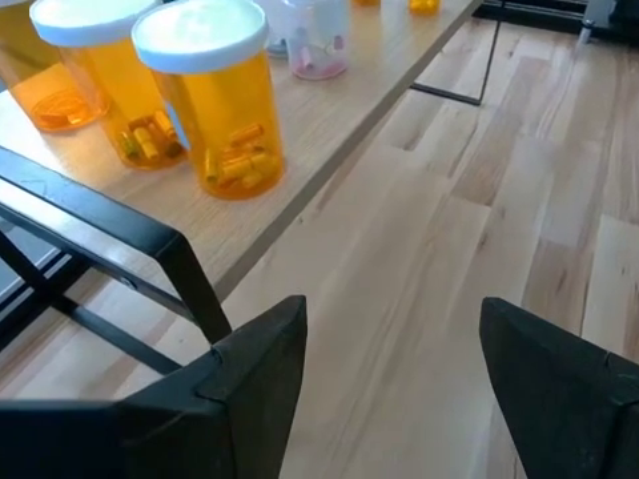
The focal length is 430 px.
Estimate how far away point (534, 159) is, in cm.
42.4
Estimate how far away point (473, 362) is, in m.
0.289
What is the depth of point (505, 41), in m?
0.583
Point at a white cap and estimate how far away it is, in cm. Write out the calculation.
Location: (197, 35)
Edges: (133, 37), (266, 37)
Size in the image = 266 - 133 = 133 px
True size ≈ 4.2 cm
Distance = focal length × true size / size in the image = 430 × 4.2 / 133 = 13.6 cm
